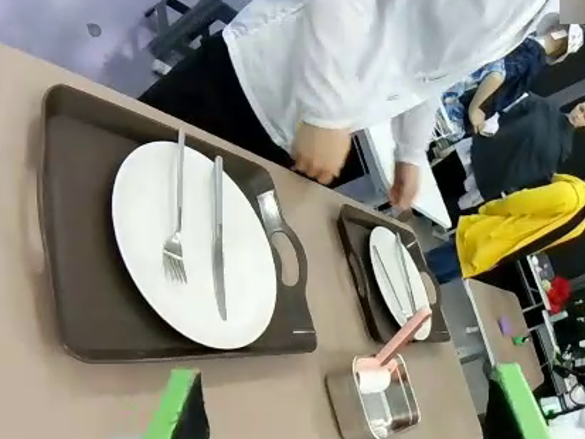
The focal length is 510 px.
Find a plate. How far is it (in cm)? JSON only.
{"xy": [145, 180], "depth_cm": 53.0}
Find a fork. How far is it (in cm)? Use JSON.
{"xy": [173, 254], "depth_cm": 52.9}
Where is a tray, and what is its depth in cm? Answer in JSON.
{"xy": [106, 322], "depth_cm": 43.7}
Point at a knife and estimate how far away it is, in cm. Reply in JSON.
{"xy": [217, 169], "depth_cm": 64.3}
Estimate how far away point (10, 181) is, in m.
0.40
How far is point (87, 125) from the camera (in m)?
0.50
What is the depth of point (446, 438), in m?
0.99
